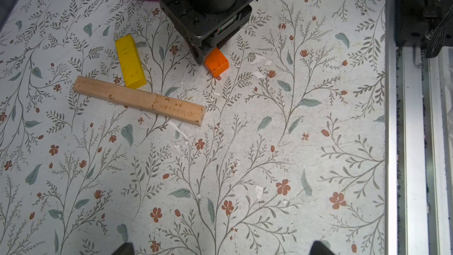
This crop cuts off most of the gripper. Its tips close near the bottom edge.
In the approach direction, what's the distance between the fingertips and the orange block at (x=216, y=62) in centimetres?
23.9
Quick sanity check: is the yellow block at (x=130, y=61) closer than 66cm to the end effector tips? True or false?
True.
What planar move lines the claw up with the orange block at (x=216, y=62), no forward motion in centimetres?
left by 0.6, then up by 5.7
